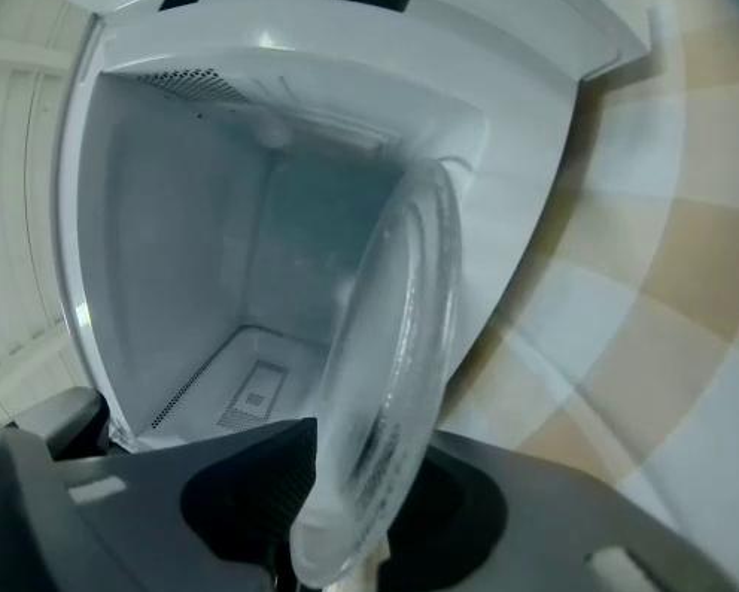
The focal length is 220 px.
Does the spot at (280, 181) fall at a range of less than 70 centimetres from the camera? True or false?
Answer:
True.
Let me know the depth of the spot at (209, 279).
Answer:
Roughly 25.0 centimetres.
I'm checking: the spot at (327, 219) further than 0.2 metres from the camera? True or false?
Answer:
True.
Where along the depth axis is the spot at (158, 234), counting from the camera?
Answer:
Roughly 14.9 centimetres.
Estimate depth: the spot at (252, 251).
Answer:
Roughly 31.5 centimetres.
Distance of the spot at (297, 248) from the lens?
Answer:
Roughly 32.3 centimetres.
